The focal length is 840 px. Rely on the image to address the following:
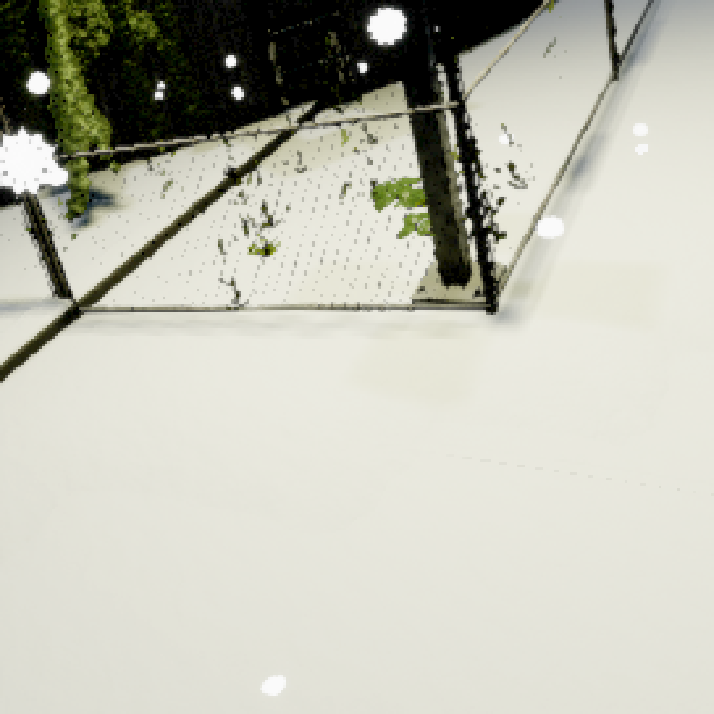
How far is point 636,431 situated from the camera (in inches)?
193

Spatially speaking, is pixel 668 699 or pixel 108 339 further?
pixel 108 339

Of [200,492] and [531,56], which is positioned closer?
[200,492]

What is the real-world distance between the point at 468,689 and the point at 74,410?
3219 millimetres

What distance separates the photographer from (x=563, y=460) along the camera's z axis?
189 inches

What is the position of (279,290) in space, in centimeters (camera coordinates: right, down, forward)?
(-65, -56, 678)

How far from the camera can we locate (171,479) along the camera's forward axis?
5087mm

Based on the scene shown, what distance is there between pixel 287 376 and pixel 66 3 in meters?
6.27

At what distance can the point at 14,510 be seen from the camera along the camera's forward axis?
198 inches

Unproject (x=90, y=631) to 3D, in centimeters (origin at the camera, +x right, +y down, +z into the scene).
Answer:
(-135, 135, 426)

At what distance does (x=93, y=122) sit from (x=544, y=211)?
15.4 feet

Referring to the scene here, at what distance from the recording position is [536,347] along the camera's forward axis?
5473 mm

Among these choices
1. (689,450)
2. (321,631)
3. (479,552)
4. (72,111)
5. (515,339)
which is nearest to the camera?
(321,631)

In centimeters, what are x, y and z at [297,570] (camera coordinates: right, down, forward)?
(-34, 102, 441)

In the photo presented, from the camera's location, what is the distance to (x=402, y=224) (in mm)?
7397

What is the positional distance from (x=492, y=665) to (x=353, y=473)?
4.28ft

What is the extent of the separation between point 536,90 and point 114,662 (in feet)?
25.9

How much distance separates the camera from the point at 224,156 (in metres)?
9.68

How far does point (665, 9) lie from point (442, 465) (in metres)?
9.16

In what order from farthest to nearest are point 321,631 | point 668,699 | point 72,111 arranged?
point 72,111
point 321,631
point 668,699

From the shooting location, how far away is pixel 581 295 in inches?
234

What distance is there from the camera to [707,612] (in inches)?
155
